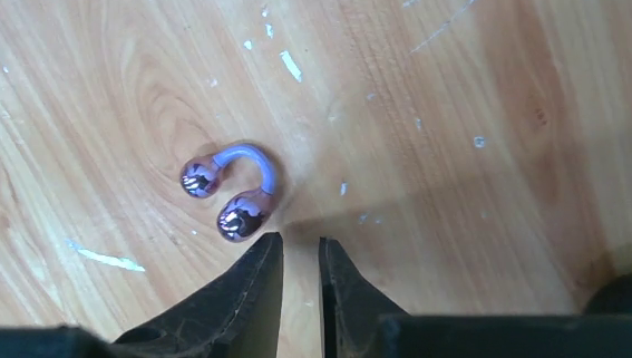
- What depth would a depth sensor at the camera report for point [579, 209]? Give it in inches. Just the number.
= 4.9
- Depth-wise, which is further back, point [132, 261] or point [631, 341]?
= point [132, 261]
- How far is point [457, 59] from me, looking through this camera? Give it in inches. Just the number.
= 4.7
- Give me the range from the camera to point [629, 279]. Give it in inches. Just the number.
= 4.8
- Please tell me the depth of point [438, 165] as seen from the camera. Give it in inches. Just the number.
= 5.2
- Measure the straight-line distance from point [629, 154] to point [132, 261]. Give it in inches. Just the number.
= 6.4
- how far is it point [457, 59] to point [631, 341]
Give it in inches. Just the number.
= 3.8
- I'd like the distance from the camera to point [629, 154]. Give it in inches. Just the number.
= 4.6
